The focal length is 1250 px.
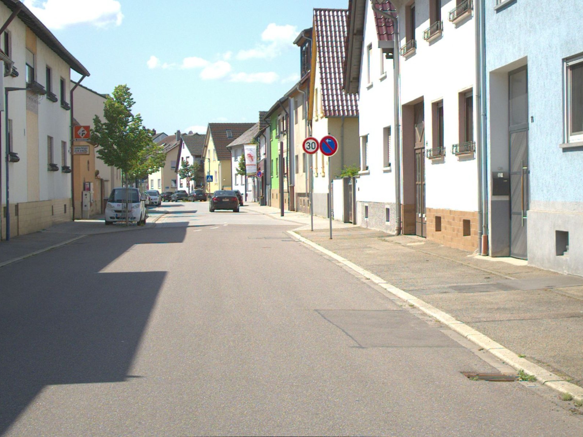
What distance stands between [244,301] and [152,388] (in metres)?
7.08

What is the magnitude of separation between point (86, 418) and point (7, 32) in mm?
29293

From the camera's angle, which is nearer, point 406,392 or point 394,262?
point 406,392

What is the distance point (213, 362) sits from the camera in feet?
36.2

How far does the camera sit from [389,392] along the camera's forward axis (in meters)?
9.50

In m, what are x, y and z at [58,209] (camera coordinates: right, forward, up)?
(-8.81, 47.11, 0.35)

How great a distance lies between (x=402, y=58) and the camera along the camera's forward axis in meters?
36.3

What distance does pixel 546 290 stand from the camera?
17216 millimetres

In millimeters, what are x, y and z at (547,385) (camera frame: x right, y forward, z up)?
(2039, 9977, -1319)

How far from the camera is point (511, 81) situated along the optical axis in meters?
24.0

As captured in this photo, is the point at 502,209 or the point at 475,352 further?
the point at 502,209

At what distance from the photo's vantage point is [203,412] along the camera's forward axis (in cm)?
852

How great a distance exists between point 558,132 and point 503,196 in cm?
401

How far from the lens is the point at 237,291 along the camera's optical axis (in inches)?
713

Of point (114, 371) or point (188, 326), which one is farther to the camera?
point (188, 326)

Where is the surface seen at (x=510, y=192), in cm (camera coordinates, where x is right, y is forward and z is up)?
(420, 2396, 49)

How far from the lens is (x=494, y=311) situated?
595 inches

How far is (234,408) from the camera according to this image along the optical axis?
8.69m

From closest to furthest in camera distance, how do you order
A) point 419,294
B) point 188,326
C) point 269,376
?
1. point 269,376
2. point 188,326
3. point 419,294

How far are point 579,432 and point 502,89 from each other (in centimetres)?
1673

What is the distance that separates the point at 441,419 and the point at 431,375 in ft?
6.78

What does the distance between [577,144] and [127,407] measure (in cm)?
1198

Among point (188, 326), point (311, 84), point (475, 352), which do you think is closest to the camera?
point (475, 352)
